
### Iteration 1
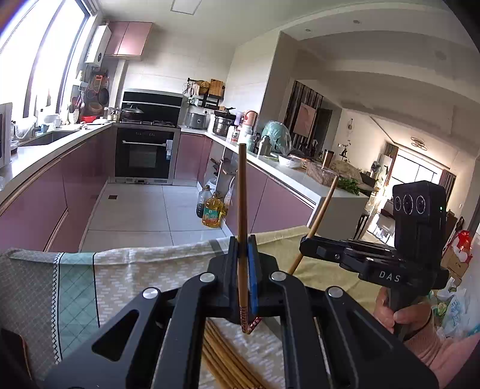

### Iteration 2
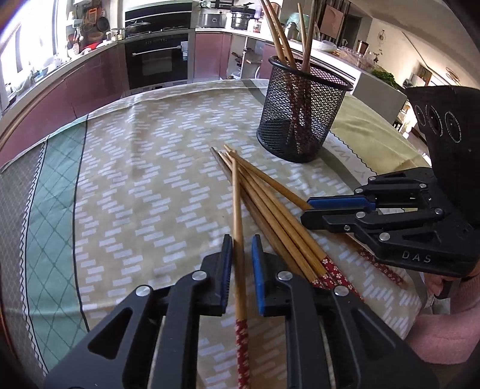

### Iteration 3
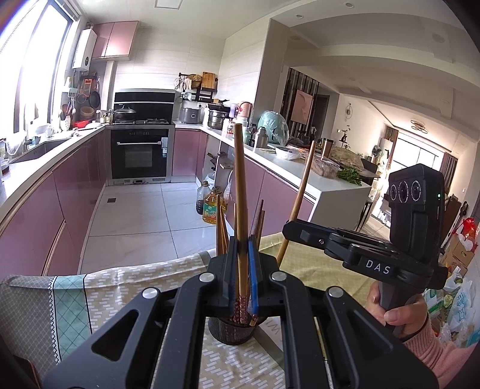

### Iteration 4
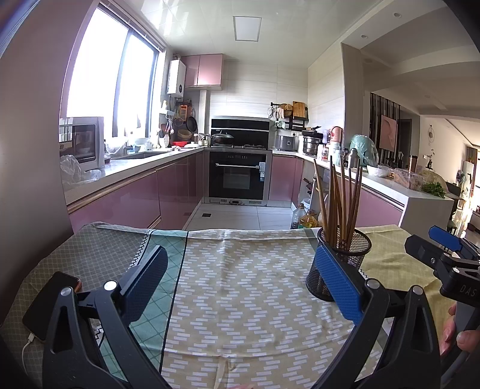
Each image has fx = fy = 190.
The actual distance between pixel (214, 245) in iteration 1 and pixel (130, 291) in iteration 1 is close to 0.7 ft.
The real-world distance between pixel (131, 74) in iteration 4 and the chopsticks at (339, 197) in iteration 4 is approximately 7.2 ft.
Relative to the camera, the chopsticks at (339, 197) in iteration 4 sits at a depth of 0.9 ft.
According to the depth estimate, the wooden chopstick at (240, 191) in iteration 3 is 0.4 ft from the camera.
